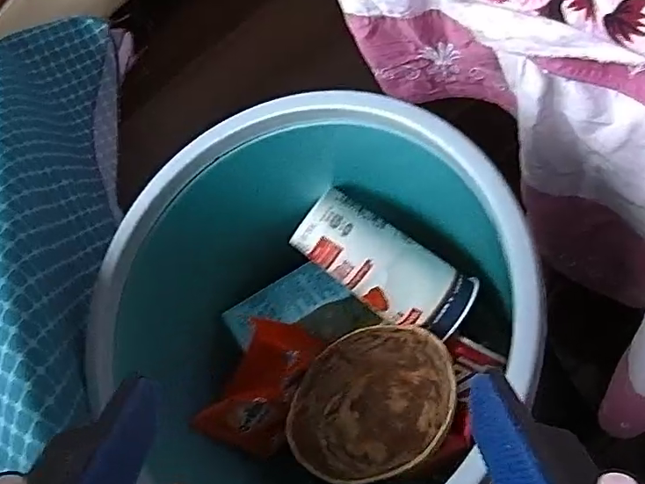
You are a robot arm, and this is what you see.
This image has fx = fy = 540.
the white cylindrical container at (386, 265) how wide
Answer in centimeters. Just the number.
4.7
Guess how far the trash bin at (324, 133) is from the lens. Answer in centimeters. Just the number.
29.0
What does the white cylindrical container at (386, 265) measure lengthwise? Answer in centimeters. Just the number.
11.3
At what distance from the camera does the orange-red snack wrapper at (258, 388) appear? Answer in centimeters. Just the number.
33.1
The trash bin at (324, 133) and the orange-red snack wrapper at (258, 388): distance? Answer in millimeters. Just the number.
162
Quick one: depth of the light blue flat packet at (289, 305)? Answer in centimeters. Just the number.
35.5
